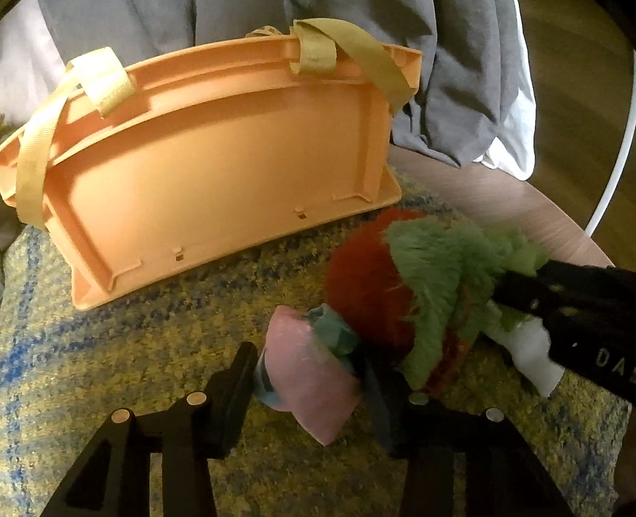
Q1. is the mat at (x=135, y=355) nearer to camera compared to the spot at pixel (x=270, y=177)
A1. Yep.

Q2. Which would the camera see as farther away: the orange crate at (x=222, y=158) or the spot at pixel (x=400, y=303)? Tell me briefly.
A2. The orange crate at (x=222, y=158), by depth.

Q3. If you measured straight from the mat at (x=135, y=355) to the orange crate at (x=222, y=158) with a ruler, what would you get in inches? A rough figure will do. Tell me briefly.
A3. Around 5 in, point to point.

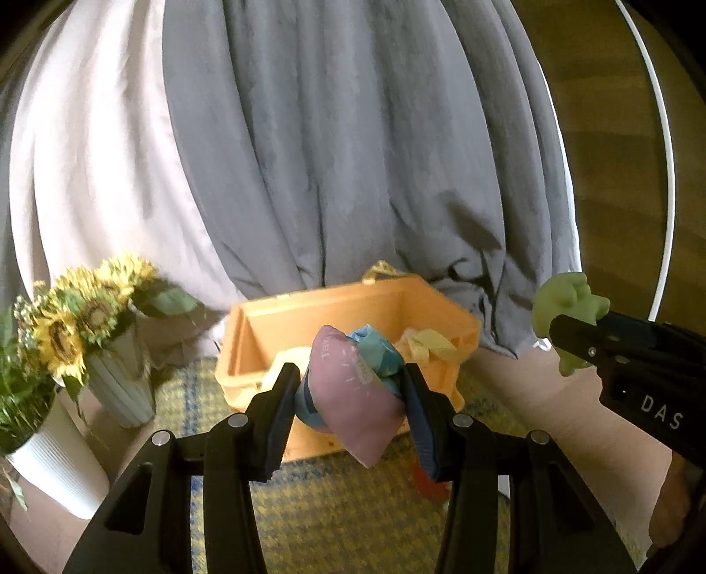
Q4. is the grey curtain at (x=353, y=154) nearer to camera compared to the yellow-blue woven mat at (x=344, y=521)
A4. Nope.

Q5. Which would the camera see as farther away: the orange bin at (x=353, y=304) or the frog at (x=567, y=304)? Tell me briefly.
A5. The orange bin, by depth.

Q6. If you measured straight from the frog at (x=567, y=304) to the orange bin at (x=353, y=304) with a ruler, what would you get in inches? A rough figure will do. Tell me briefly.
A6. Around 13 in, point to point.

